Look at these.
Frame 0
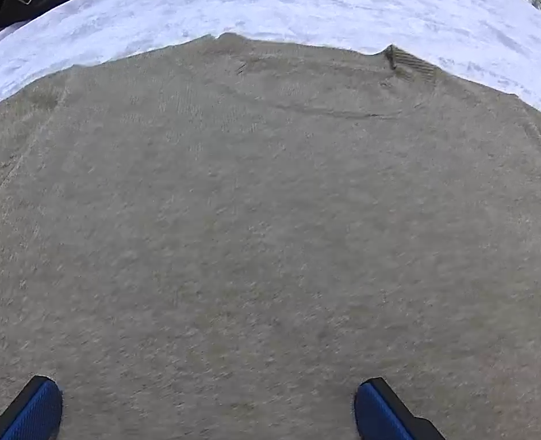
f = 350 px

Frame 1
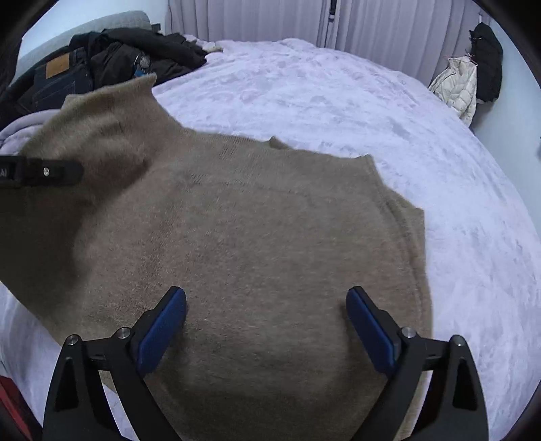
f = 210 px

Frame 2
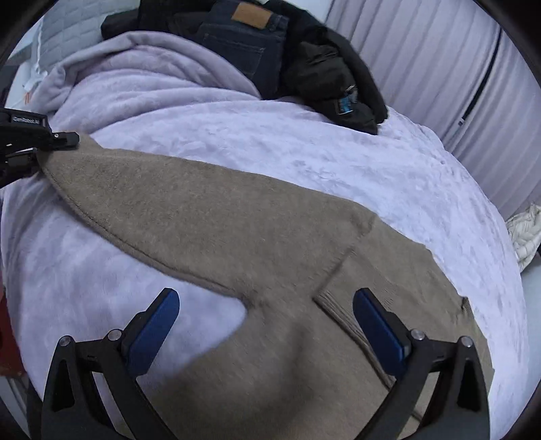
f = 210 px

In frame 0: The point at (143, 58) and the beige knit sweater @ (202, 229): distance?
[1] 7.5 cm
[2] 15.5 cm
[2] 15.5 cm

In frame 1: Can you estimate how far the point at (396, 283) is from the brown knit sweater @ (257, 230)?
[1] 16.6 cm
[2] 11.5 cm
[2] 11.5 cm

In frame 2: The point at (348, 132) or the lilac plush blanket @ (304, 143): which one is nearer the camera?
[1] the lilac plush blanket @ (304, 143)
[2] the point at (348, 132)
[1] the lilac plush blanket @ (304, 143)

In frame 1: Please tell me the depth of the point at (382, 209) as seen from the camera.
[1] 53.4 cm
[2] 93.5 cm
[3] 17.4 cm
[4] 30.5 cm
[3] 17.4 cm

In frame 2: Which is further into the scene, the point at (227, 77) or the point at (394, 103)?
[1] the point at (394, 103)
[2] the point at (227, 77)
[1] the point at (394, 103)

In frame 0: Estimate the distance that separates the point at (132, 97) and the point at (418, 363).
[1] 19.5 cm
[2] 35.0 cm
[1] 19.5 cm

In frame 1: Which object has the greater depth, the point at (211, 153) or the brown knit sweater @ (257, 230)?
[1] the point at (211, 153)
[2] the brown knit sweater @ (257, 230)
[1] the point at (211, 153)

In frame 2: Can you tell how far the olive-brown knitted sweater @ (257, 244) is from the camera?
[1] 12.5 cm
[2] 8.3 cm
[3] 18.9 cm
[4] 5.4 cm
[3] 18.9 cm

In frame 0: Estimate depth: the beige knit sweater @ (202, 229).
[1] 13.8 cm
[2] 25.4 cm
[1] 13.8 cm

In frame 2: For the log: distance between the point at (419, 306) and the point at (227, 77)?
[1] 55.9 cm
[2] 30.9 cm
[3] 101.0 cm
[1] 55.9 cm

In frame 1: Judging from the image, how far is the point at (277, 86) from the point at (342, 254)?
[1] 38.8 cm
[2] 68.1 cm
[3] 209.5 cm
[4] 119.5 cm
[1] 38.8 cm

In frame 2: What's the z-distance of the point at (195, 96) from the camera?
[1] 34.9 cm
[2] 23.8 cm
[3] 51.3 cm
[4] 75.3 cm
[1] 34.9 cm

